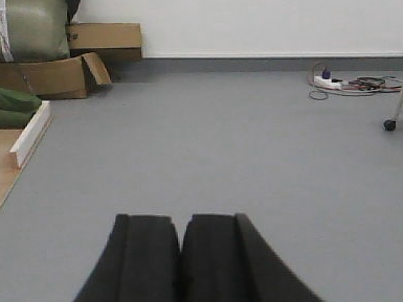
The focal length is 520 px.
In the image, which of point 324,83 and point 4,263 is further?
point 324,83

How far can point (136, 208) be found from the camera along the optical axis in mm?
1905

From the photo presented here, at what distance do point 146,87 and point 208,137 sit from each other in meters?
0.87

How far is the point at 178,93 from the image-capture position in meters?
3.14

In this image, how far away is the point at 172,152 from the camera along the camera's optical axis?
7.763ft

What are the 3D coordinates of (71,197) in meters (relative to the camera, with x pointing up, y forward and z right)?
(-0.175, 1.987, -0.495)

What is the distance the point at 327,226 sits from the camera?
184.3 centimetres

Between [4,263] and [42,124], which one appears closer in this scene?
[4,263]

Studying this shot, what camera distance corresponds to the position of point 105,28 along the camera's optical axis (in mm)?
3176

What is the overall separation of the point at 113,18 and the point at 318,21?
1366 millimetres

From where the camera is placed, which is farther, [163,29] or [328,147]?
[163,29]

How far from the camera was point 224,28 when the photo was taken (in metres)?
3.45

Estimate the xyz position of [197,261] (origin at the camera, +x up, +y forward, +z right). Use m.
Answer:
(-0.024, 0.115, -0.001)

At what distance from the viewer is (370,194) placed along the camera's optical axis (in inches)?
81.02

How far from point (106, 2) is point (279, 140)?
5.222 ft

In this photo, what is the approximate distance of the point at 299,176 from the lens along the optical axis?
2.18 meters

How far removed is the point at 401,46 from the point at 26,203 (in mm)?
2742

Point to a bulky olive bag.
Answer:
(12, 16)
